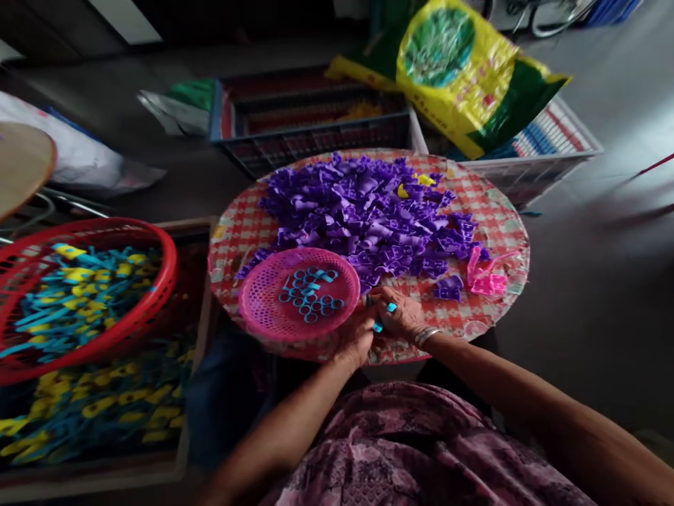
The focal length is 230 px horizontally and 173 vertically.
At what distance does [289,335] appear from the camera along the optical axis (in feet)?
1.36

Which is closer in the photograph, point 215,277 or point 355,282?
point 355,282

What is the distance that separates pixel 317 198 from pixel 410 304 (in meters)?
0.39

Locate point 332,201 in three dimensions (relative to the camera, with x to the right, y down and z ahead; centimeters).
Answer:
(-0.7, -16.0, 54.6)

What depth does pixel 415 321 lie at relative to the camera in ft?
1.24

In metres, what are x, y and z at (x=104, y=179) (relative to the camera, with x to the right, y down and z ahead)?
(-1.095, -0.463, 1.303)

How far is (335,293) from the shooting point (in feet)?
1.64

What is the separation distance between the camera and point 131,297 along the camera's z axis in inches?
29.13

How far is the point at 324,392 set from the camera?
317 millimetres

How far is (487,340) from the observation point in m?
0.50

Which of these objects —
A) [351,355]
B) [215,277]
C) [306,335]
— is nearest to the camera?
[351,355]

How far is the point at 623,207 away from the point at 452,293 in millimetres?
1507

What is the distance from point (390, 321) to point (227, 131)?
1.26 meters

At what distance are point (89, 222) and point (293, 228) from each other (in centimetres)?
64.7

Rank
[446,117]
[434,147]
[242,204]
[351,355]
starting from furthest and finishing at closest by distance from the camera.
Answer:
[434,147]
[446,117]
[242,204]
[351,355]

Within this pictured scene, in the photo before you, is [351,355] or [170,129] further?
[170,129]

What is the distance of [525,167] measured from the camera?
749 millimetres

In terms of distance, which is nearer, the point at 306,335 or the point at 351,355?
the point at 351,355

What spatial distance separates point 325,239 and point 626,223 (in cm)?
173.5

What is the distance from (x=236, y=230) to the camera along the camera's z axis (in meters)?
0.64

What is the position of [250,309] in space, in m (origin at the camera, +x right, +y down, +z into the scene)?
(-0.159, 0.144, 0.462)

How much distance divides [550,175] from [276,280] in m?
1.14

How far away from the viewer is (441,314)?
1.419 ft
